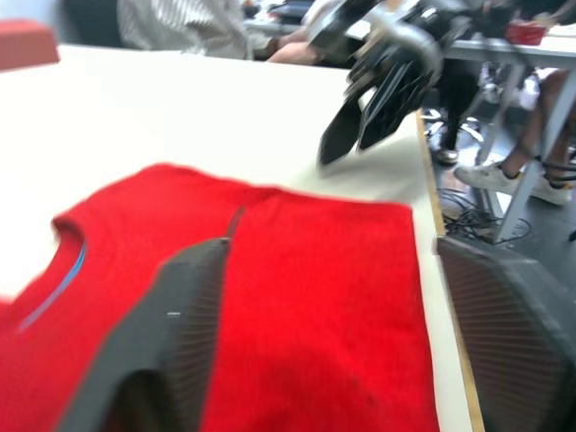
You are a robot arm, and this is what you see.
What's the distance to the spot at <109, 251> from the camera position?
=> Around 23.8 centimetres.
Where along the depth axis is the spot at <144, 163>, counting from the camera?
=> That's 35.3 centimetres.
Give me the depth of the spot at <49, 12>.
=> Depth: 82.6 centimetres.
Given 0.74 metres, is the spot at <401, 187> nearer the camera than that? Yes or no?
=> Yes.
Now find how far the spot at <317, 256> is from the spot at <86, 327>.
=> About 12.8 centimetres.
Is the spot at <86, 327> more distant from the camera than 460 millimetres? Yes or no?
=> No.
